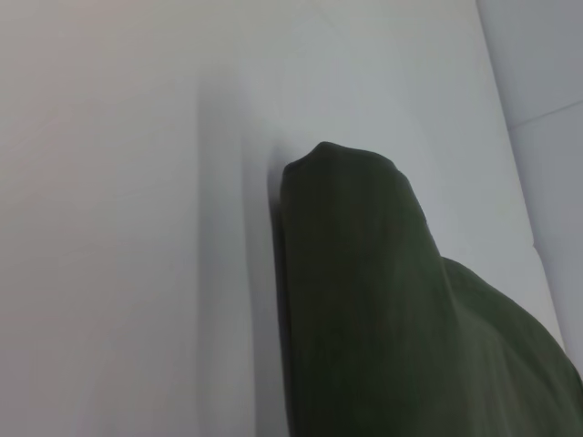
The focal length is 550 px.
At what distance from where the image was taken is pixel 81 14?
17.6 centimetres

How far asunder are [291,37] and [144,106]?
13.6 centimetres

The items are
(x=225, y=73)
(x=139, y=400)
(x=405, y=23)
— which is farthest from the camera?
(x=405, y=23)

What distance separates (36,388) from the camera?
128 mm

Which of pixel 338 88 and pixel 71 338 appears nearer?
pixel 71 338

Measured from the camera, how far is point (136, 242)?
16.6 cm

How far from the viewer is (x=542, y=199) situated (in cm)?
74.4

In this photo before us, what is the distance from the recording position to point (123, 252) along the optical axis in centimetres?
16.1

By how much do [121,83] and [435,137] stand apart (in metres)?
0.348

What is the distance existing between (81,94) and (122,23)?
1.53 inches

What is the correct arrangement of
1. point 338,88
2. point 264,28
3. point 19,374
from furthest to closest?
point 338,88 > point 264,28 > point 19,374

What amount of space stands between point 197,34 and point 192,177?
67 millimetres

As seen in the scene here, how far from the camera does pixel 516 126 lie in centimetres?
79.5

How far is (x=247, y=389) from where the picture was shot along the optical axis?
0.186 meters

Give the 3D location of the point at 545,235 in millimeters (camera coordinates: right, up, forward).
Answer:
(338, -18, 728)

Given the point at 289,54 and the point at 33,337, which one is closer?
the point at 33,337

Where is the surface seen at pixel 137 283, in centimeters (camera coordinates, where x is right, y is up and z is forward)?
(-4.3, -1.8, 16.1)

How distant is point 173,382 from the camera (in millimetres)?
161

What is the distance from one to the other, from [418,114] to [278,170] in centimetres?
24.5

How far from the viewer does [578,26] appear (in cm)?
77.9

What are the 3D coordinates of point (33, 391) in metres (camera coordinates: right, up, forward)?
(-0.057, -0.039, 0.128)

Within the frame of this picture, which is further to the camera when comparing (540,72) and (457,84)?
(540,72)
